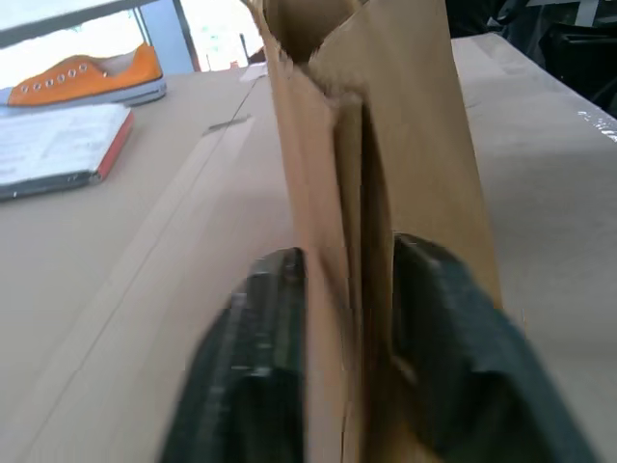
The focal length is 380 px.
Measured from the camera, the farther of the spot at pixel (x=369, y=169) and the spot at pixel (x=133, y=155) is the spot at pixel (x=133, y=155).
Measured from the camera, the farther of the spot at pixel (x=387, y=354) and the spot at pixel (x=98, y=148) is the spot at pixel (x=98, y=148).
Measured from the camera, the farther of the spot at pixel (x=169, y=217) and the spot at pixel (x=373, y=344) is the spot at pixel (x=169, y=217).
The photo places the spot at pixel (x=220, y=157) at a depth of 384 mm.
